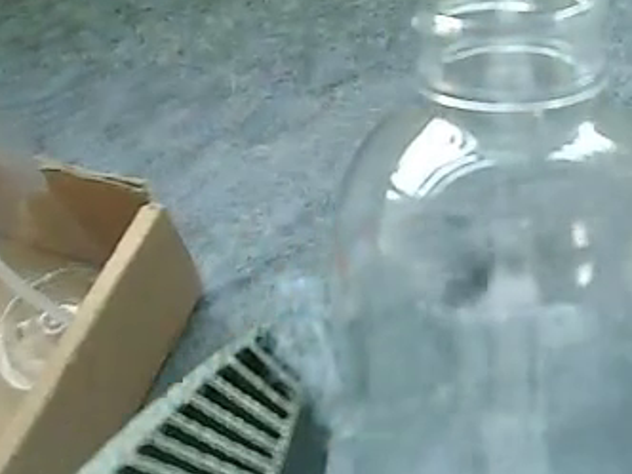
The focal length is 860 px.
The camera sees the surface at (288,438) at a depth of 10.4 cm.
In this image, the depth of the surface at (31,246) is roughly 26.3 cm.
Straight-line distance, the surface at (56,450) to the surface at (96,389): 1.5 cm.
As far as I can tell, the surface at (311,250) is 24.7 cm from the camera.
The estimated depth of the surface at (56,450) from the camera is 19.8 cm.
